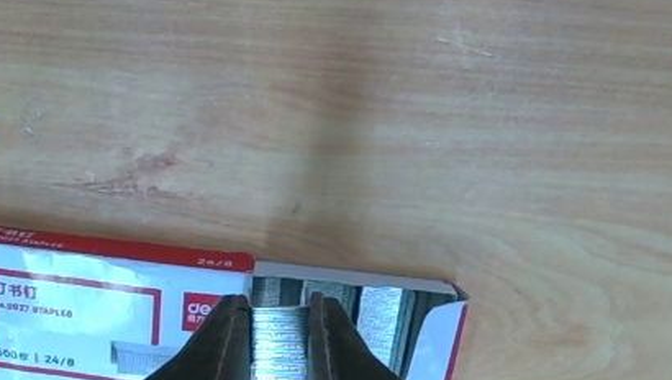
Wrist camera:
> Estimate the distance between the camera and the surface at (227,195).
0.162 m.
> Estimate depth: the surface at (164,223).
0.164 m.
> Distance, the surface at (277,112) to the surface at (171,117)?
0.024 m.
> distance from camera to the surface at (456,184)?
0.162 m.
> How far is the surface at (177,289) from me, looking through this camera?
0.157 m.
